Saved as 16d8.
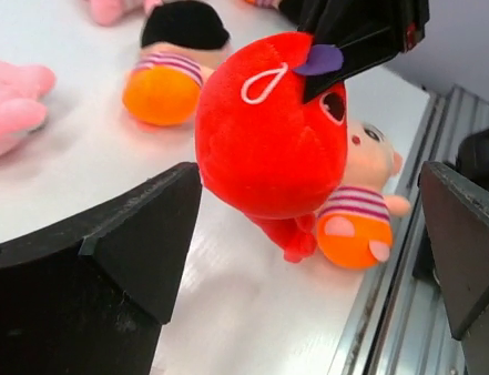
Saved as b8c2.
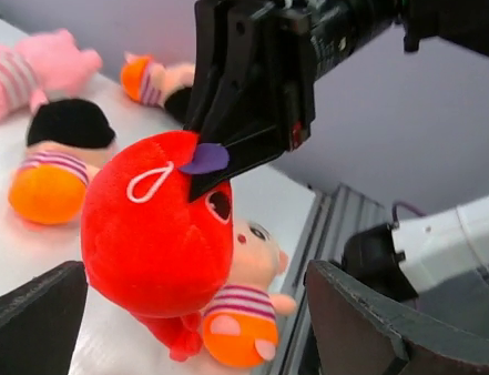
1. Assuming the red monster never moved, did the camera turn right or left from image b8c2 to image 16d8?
left
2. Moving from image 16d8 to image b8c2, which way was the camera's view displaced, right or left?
right
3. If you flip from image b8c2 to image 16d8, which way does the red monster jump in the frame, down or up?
up
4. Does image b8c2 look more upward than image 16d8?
yes
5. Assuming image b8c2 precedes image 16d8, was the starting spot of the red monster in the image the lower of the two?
yes
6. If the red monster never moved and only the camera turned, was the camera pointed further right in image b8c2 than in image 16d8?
yes
